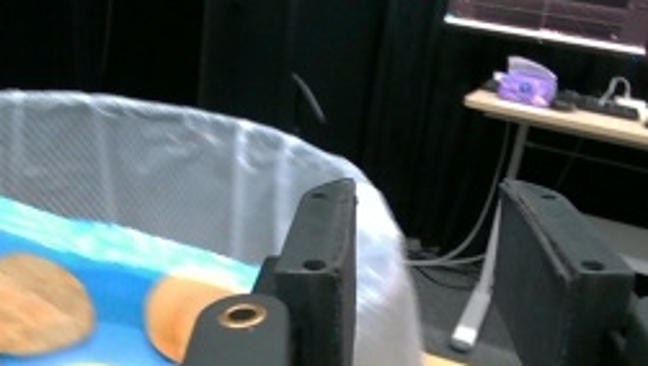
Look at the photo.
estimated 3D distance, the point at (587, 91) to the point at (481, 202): 53 centimetres
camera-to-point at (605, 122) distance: 134 centimetres
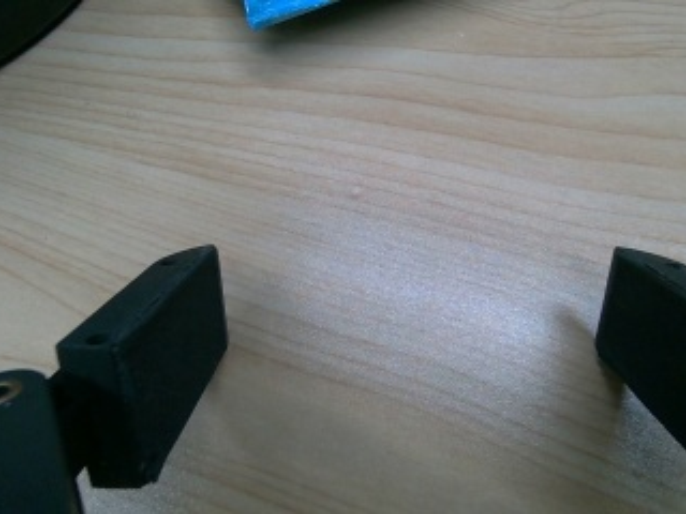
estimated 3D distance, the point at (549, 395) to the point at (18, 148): 17 centimetres
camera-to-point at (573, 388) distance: 11 centimetres
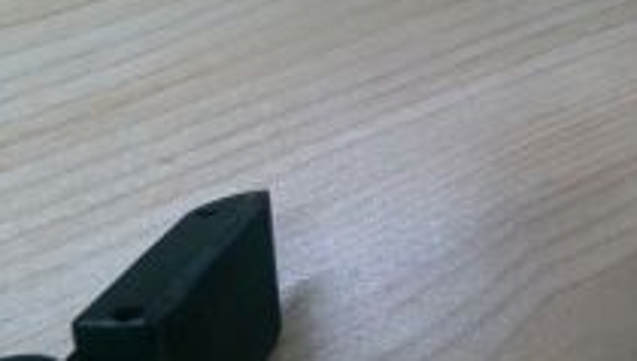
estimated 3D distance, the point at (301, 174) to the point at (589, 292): 6 centimetres
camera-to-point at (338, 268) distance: 13 centimetres
